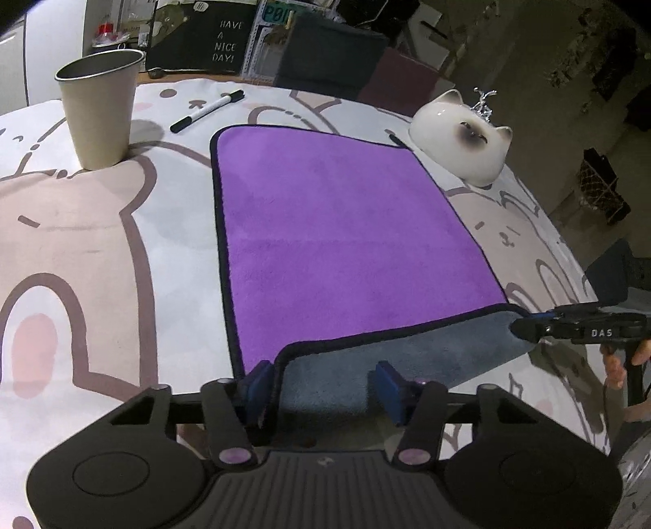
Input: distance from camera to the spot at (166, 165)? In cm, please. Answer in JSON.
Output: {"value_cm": 23.7}
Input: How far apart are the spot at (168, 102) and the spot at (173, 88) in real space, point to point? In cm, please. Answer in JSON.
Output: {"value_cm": 5.4}
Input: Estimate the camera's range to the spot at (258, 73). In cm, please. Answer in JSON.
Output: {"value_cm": 147.3}
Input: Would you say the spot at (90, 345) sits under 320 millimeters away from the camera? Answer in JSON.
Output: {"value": true}
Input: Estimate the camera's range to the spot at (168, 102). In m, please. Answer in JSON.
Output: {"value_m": 0.293}
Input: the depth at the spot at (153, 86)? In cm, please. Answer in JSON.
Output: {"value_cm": 30.7}
